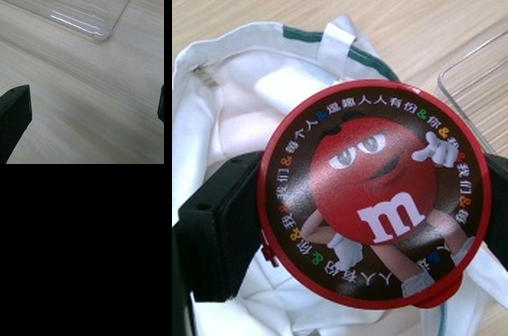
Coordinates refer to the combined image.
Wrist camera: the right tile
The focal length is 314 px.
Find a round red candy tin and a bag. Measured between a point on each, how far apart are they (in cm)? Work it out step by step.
Round red candy tin: at (374, 195), depth ≈ 8.6 cm
Bag: at (223, 114), depth ≈ 29.5 cm
Offset across the image ≈ 14.1 cm
Depth offset = 29.5 − 8.6 = 20.9 cm
Straight-line distance = √(offset across the image² + depth offset²) = √(14.1² + 20.9²) = 25.2 cm
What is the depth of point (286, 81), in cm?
27.3
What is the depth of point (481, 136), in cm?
29.9
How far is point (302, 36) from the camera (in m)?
0.241
